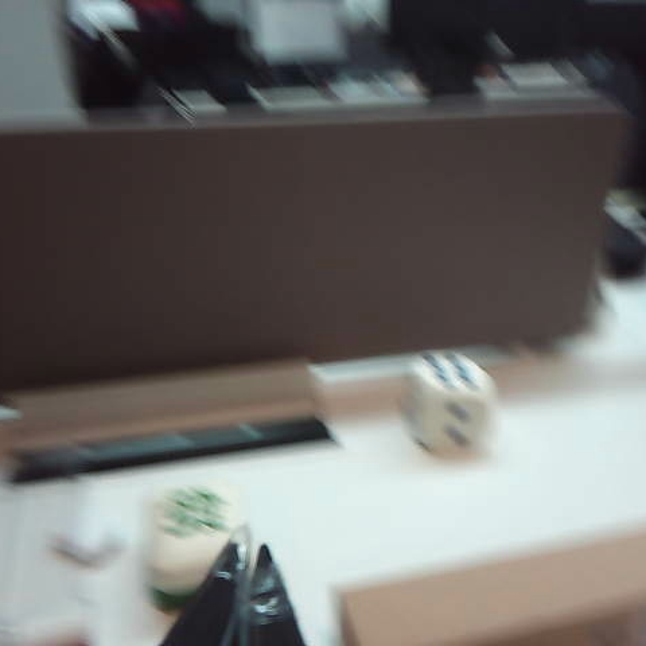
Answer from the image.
In reality, the big white die is 105 millimeters wide.
The direct distance between the box located at x=635, y=588 and the big white die located at x=450, y=403 works out to 258 millimeters.
